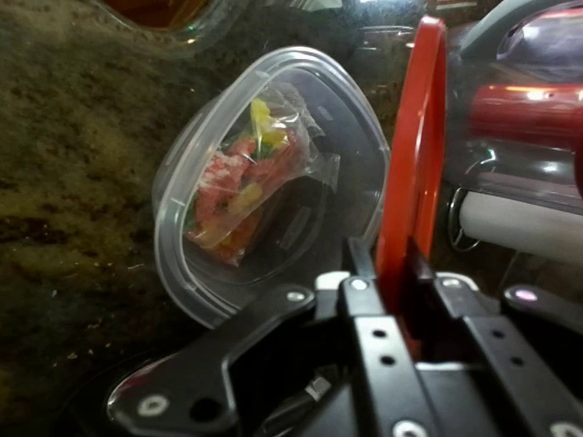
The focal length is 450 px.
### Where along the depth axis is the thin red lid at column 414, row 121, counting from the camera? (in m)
approximately 0.144 metres

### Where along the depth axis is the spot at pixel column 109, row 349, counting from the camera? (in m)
approximately 0.303 metres

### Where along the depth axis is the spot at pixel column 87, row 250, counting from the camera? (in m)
approximately 0.278 metres

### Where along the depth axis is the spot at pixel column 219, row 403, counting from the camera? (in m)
approximately 0.085 metres

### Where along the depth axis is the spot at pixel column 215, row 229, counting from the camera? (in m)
approximately 0.301 metres

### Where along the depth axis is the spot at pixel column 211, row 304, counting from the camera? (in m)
approximately 0.242 metres

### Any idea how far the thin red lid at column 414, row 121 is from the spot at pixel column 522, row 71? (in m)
approximately 0.287 metres

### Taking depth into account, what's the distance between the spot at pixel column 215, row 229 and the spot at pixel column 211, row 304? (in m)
approximately 0.071 metres

